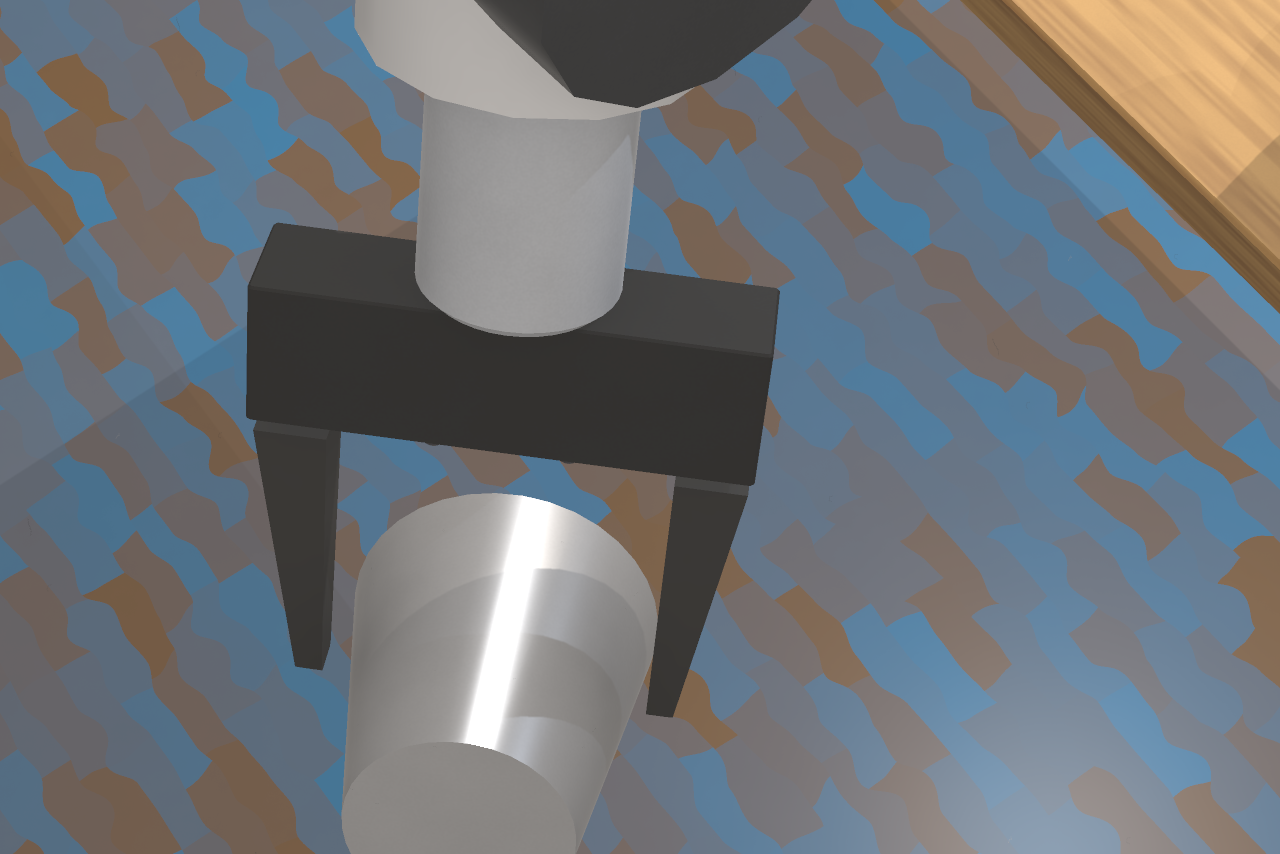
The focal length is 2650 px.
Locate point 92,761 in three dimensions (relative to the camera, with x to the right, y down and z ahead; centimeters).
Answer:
(-38.6, 23.6, 186.9)

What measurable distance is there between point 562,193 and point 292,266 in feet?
0.261

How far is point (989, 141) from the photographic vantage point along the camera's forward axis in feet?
6.704

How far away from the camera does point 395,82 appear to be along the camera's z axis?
2.122 m

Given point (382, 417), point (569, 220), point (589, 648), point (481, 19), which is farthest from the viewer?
point (589, 648)

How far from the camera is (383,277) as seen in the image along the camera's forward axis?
646 millimetres

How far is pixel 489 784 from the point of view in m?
0.680

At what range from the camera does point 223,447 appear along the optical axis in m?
1.979

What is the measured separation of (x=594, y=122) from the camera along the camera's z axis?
1.963ft

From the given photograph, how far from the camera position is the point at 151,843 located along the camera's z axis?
1.836 metres

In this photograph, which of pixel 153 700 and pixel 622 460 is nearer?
pixel 622 460

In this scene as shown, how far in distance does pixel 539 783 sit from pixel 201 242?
1444 mm

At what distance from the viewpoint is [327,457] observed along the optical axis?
2.205 ft

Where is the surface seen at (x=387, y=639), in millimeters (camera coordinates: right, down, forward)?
(-68, 57, 712)

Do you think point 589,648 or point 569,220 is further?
point 589,648

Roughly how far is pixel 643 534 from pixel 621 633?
118.2 centimetres

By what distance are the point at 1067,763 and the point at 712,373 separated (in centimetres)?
122.0
